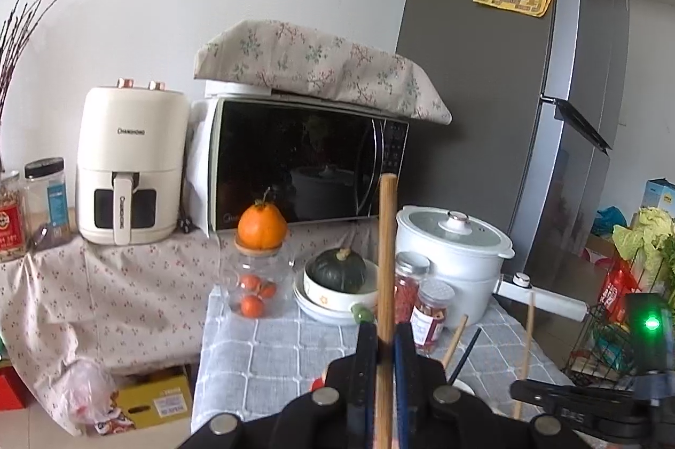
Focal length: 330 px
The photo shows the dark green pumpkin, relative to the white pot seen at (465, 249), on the left.
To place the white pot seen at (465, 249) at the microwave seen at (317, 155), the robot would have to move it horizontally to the left in the image.
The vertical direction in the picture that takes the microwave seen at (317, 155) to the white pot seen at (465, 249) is down.
